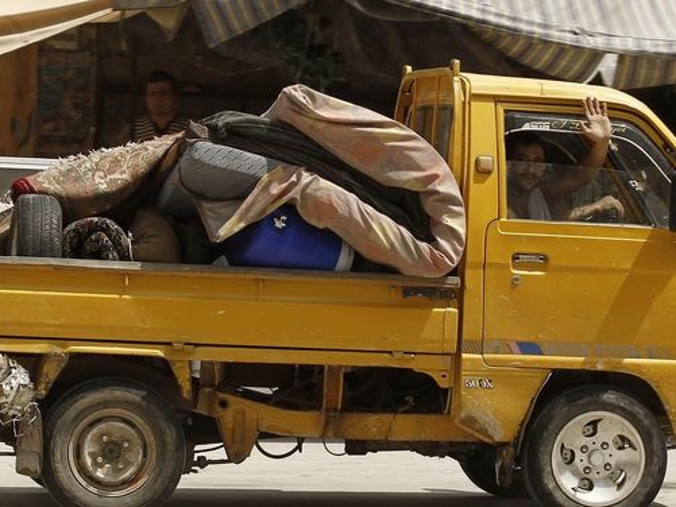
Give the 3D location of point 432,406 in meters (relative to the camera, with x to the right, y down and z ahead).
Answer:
(0.45, 0.73, 15.56)

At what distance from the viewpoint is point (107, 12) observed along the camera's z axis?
2186 cm

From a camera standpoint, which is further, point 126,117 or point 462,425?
point 126,117

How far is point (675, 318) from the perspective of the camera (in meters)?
15.4

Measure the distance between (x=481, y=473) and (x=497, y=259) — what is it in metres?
3.23

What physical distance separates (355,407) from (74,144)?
10423 millimetres

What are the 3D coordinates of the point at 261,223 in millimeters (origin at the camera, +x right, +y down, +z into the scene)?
(-340, -134, 14507)

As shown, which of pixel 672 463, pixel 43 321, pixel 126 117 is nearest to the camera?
pixel 43 321

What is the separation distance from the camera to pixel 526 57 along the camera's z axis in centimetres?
2194

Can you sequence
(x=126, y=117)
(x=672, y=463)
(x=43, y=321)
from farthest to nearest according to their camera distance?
(x=126, y=117) → (x=672, y=463) → (x=43, y=321)

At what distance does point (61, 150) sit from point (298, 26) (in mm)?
3607

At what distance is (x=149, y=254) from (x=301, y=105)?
0.98m

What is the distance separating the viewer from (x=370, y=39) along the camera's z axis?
77.1 ft

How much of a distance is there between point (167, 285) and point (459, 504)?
152 inches

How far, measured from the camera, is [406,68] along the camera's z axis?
16.8 m

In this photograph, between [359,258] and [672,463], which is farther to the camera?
[672,463]

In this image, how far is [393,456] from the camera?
21689 mm

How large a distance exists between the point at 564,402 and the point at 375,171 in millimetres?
1559

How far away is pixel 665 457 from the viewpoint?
1555 centimetres

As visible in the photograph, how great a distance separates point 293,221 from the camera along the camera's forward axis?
47.8 feet

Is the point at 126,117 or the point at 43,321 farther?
the point at 126,117

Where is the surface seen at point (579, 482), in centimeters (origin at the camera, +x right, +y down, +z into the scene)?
(114, 108, 1552)

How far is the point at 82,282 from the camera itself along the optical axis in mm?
14239
